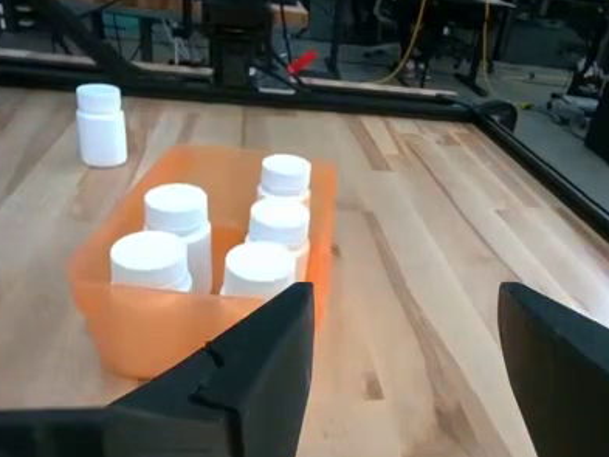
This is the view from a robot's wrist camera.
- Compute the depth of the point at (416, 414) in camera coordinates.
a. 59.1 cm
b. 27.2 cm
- b
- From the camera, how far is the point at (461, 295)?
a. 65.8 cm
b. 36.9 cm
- b
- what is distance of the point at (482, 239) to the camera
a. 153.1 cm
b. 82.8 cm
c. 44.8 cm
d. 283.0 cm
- c
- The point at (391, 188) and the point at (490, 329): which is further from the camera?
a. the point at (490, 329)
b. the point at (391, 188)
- b
